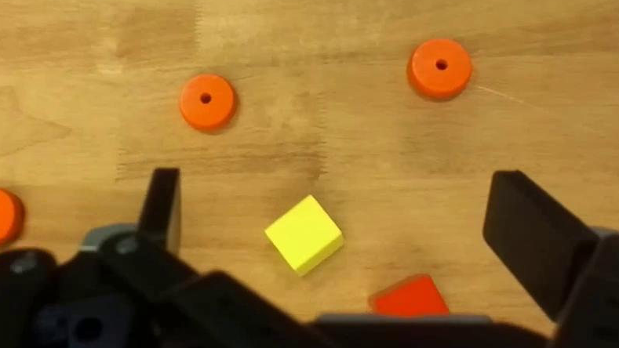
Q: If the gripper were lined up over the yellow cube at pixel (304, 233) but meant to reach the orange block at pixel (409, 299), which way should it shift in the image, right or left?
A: Right.
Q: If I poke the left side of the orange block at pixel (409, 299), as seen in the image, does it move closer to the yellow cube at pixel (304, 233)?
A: No.
